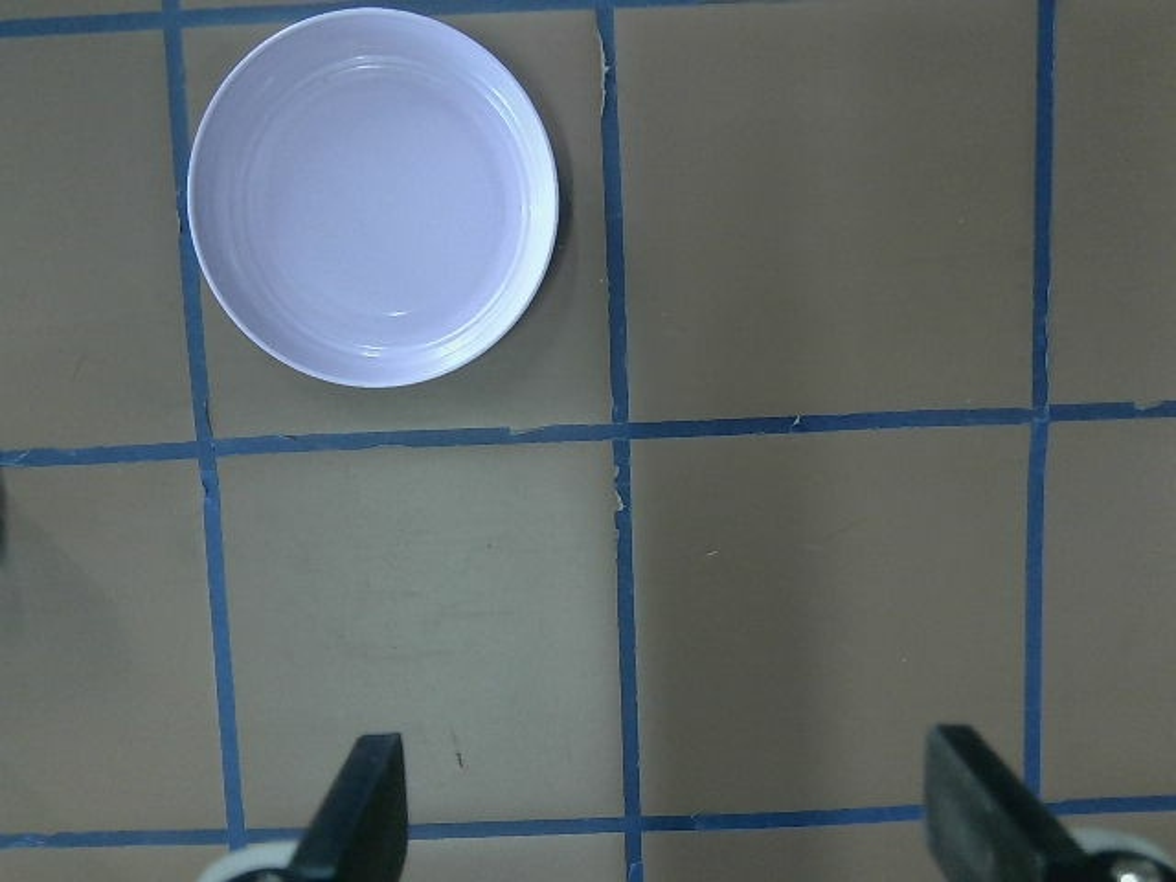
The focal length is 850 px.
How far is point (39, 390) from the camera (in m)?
0.497
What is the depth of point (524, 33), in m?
0.476
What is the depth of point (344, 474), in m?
0.500
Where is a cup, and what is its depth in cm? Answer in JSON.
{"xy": [373, 195], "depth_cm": 48.1}
